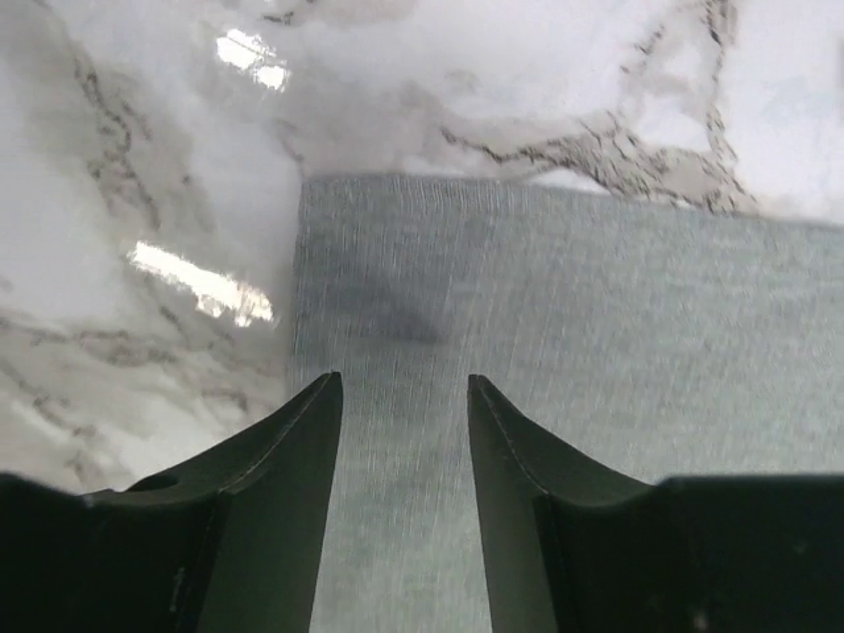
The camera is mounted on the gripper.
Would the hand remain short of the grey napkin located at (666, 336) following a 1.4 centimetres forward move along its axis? Yes.
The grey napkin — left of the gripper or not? No.
